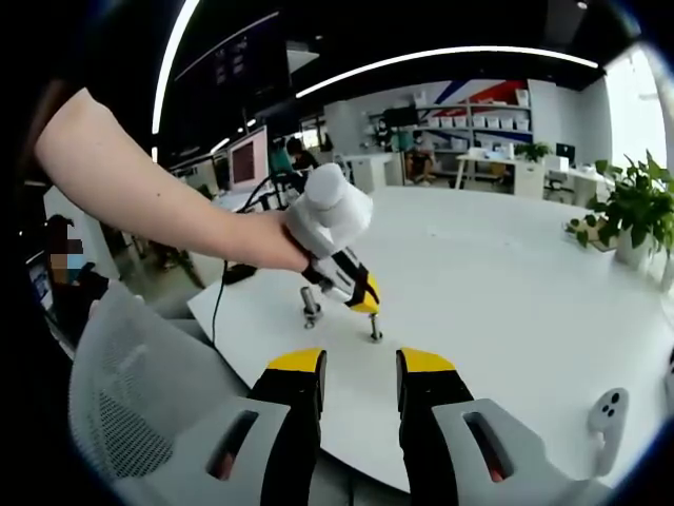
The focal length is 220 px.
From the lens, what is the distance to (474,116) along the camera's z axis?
3.640 m

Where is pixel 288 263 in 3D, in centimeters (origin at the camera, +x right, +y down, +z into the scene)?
(-6.5, 1.1, 21.9)

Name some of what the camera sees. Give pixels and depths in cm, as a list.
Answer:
- threaded stud (375, 327): 32.4 cm

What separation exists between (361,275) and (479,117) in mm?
5180

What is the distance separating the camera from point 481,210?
0.758 meters

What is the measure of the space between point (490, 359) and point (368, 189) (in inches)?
135.26

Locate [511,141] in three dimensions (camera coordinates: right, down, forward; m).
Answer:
(3.360, -2.339, 3.383)

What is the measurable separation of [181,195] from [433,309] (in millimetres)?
404

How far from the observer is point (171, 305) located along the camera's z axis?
723 mm

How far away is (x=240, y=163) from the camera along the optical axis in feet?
2.715

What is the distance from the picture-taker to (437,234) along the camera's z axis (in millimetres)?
629

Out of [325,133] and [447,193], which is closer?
[447,193]

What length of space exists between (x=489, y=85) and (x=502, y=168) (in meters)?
2.067

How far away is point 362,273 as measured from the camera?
302mm

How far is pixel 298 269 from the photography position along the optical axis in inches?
8.98

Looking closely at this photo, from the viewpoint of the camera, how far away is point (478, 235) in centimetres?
58.4

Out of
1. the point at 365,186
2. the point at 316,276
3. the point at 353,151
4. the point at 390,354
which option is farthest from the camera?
the point at 353,151

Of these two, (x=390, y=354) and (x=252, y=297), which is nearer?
(x=390, y=354)
